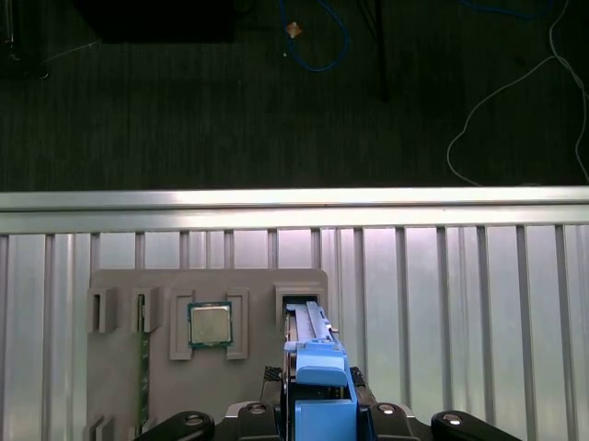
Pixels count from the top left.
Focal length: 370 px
Coming at the blue carrier from the side opposite the processor chip at (210, 323): is that the right or left in the camera image?

right

Were the two exactly the same model, which would appear bigger in this gripper's view, the processor chip at (210, 323) or the blue carrier?

the blue carrier

If a depth cutoff kept only the closer of the processor chip at (210, 323) and the blue carrier, would the processor chip at (210, 323) be kept?

no

Sweeping a sheet leftward across the whole view, which ends up covered first: the processor chip at (210, 323) or the blue carrier?

the blue carrier

